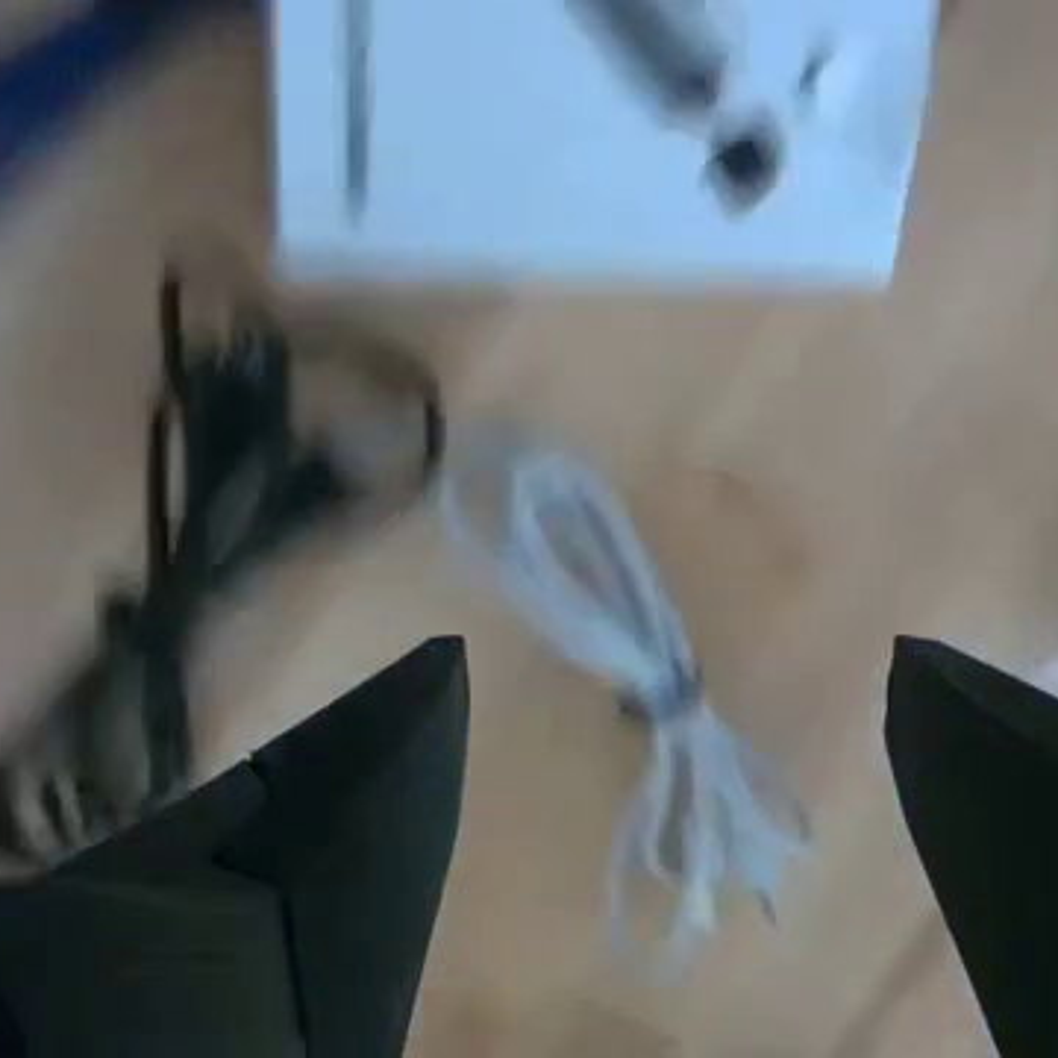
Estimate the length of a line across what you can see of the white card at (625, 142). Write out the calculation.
Real span ~ 11.3 cm
Edges: (280, 142), (915, 142)
Span in pixels = 915 - 280 = 635 px
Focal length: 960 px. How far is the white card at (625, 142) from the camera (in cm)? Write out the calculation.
Distance = focal length * real span / span in pixels = 960 * 11.3 / 635 = 17.1 cm
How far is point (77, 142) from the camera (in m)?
0.155
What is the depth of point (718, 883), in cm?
23.0
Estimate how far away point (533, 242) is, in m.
0.164
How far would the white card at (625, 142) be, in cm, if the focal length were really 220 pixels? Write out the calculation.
Distance = focal length * real span / span in pixels = 220 * 11.3 / 635 = 3.9 cm
